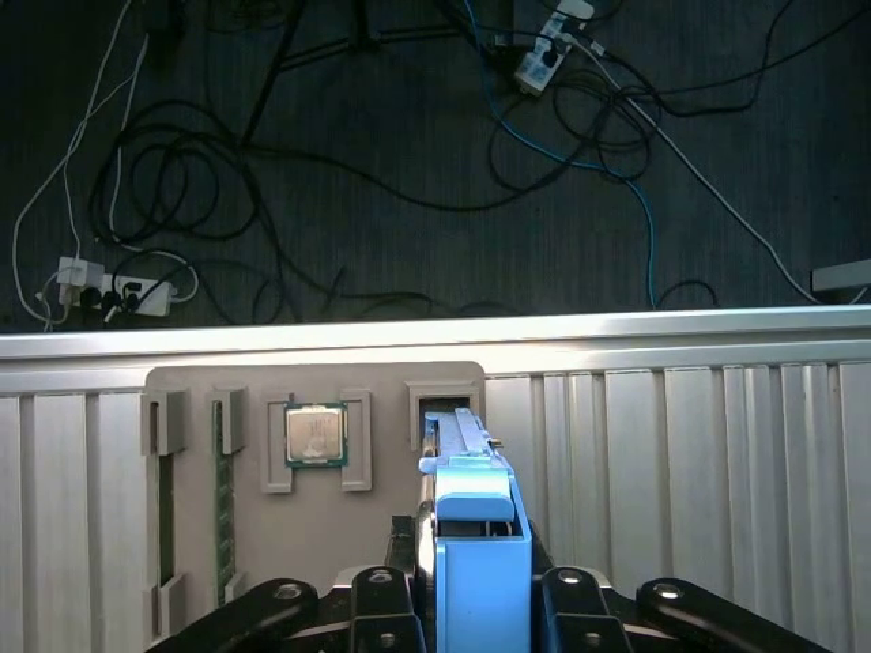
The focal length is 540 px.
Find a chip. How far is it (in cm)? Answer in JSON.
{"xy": [316, 427], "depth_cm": 31.3}
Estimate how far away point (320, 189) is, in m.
1.137
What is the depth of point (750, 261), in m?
1.159
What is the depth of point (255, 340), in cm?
33.3
